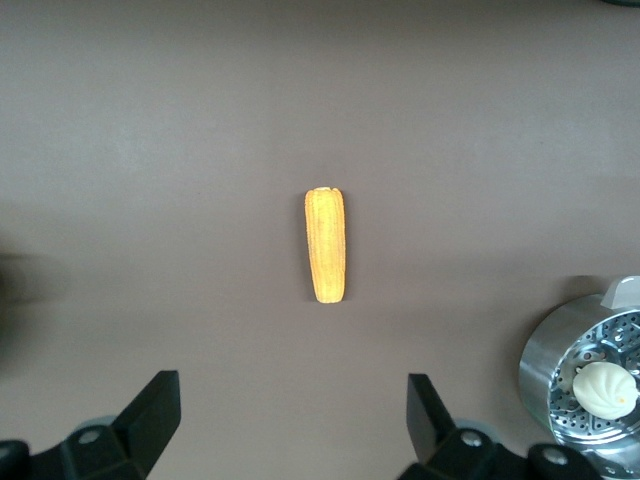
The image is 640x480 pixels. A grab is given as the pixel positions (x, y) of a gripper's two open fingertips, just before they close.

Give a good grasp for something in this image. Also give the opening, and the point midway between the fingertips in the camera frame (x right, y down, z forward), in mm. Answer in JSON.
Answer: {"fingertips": [[301, 246], [351, 244]], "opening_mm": 69, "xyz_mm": [5, 5, 534]}

